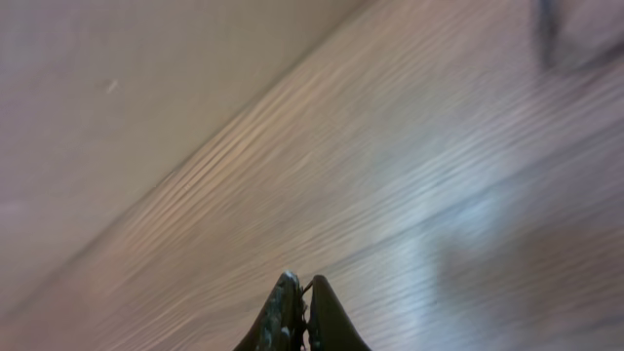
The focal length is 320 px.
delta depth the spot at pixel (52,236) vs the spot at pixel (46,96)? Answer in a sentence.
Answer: The front-to-back separation from the spot at pixel (46,96) back to the spot at pixel (52,236) is 15.8 cm.
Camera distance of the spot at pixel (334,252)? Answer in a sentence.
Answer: The distance from the camera to the spot at pixel (334,252) is 24.1 cm.
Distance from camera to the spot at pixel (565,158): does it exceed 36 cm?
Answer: no
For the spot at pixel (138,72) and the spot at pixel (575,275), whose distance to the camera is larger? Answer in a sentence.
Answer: Comparing the spot at pixel (575,275) and the spot at pixel (138,72), the more distant object is the spot at pixel (138,72).
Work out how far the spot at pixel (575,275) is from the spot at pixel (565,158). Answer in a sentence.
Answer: The spot at pixel (565,158) lies at a distance from the spot at pixel (575,275) of about 6.5 cm.
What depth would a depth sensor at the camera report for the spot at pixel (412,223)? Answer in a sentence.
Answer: From where the picture was taken, the spot at pixel (412,223) is about 21.6 cm away.
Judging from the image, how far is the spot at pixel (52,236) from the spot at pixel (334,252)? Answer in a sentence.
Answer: Going straight from the spot at pixel (52,236) to the spot at pixel (334,252) covers 34.9 cm.
